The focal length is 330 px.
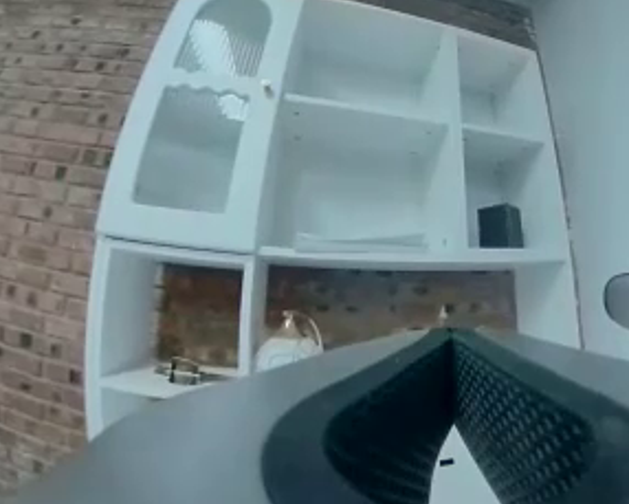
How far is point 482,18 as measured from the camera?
107.7 centimetres

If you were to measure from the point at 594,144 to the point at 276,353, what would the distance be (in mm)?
1147

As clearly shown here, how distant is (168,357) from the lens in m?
0.90

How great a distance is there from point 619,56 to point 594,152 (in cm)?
36.1

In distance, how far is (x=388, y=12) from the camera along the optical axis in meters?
0.71

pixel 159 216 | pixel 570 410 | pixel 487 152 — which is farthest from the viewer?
pixel 487 152

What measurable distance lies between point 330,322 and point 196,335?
0.34 m

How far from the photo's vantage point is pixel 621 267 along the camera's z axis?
75.0cm

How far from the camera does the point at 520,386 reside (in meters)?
0.07

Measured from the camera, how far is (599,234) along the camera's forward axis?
2.739ft

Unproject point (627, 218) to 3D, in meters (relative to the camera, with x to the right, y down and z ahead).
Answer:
(0.922, -0.048, 0.711)

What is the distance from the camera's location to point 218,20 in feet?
2.23

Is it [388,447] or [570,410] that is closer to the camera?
[570,410]

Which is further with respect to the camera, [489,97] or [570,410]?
[489,97]

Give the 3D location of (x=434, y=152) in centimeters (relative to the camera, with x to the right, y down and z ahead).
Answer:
(29.5, -24.7, 78.1)

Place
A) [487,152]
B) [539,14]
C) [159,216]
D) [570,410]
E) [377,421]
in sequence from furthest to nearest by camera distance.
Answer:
[539,14] > [487,152] > [159,216] > [377,421] > [570,410]

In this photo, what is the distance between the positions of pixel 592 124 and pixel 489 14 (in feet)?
2.39

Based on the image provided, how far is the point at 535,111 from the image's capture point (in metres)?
0.72

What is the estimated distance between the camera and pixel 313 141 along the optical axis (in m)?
0.86

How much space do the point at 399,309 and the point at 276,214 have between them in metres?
0.42

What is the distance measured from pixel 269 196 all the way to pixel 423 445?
0.68m

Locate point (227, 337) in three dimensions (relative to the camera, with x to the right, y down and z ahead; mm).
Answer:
(-223, 218, 911)
